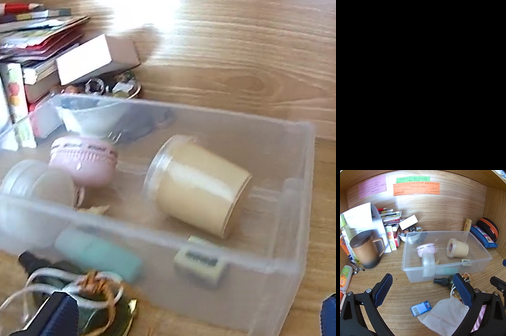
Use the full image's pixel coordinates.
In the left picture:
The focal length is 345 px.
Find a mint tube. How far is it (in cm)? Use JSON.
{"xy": [97, 253], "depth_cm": 20.3}
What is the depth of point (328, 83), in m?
0.366
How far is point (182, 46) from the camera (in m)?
0.382
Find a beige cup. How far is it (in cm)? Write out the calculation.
Position in the image: (203, 188)
Edge pixels: (152, 164), (237, 202)
Apparent size = √((237 − 152)² + (202 − 164)²) = 93 px
Real size ≈ 6.7 cm
Depth = focal length × real size / apparent size = 345 × 6.7 / 93 = 24.9 cm
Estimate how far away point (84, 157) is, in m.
0.269
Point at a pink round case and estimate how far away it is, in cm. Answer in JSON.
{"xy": [84, 161], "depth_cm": 26.9}
